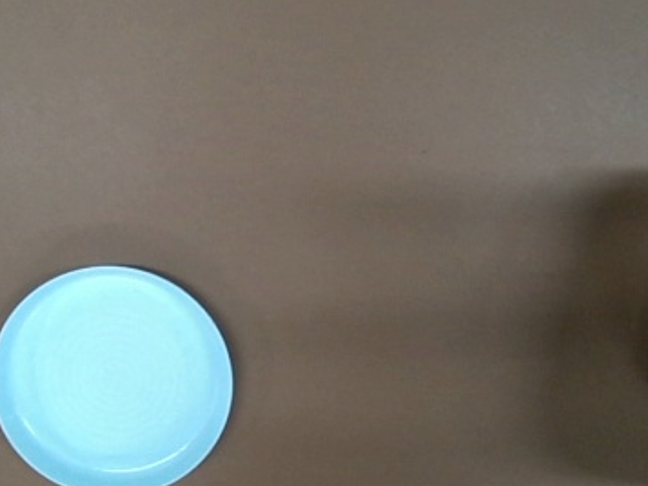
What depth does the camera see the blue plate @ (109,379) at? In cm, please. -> 53.4
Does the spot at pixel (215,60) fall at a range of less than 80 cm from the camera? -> yes
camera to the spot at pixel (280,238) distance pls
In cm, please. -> 54.4
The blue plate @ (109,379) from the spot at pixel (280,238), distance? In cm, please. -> 17.4
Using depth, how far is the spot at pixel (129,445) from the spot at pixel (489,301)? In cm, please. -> 30.8
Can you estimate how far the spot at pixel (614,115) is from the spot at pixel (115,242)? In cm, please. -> 39.3
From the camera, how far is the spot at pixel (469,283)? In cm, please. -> 56.7
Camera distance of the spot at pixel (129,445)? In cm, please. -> 54.2
